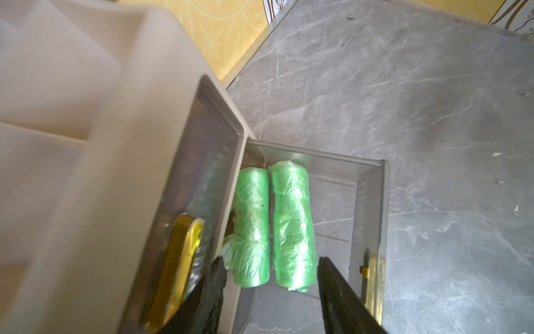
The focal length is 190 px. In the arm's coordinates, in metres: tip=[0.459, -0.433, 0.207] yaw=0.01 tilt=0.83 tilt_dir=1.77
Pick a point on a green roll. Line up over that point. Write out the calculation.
Green roll: at (295, 254)
Where the gripper would land: (285, 253)
Gap right in the picture ≈ 0.009 m
Gap up in the picture ≈ -0.001 m
Picture right, in the arm's axes = (cos(yaw), sin(yaw)) = (cos(0.01), sin(0.01)) = (1.000, 0.010)
Picture up, in the arm's axes = (-sin(yaw), cos(yaw)) = (-0.010, 1.000)
Move = gap right · picture right + gap up · picture up = 0.009 · (1.000, 0.010) + (-0.001) · (-0.010, 1.000) = (0.009, -0.001) m
New position = tip + move = (0.459, -0.433) + (0.009, -0.001) = (0.468, -0.434) m
Length of the move = √(0.009² + (-0.001)²) = 0.009 m
Lined up before the move (within 0.02 m)? 0.009 < 0.02, so yes
